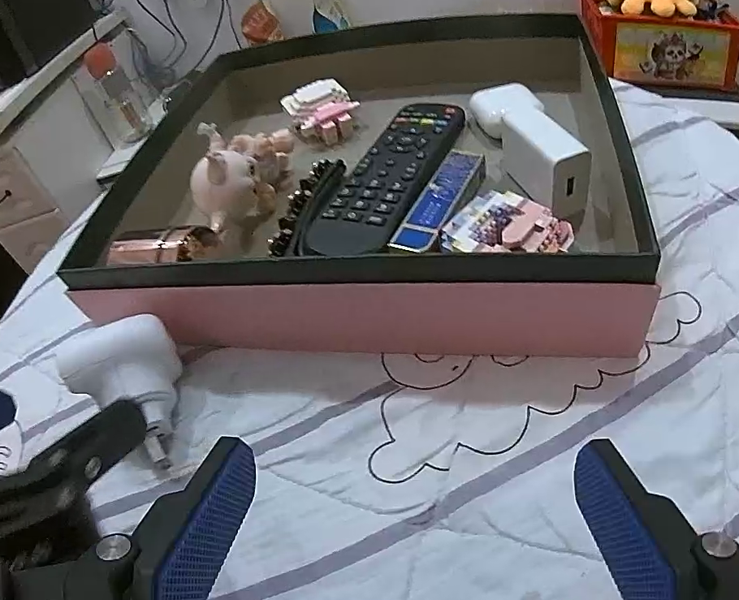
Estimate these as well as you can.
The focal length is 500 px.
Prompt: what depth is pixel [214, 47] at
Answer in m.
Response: 1.158 m

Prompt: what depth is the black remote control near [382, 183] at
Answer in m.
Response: 0.262 m

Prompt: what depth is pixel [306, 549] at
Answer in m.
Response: 0.173 m

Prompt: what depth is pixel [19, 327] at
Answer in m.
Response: 0.302 m

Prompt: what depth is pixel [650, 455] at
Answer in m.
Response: 0.159 m

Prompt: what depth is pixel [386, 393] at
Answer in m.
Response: 0.208 m

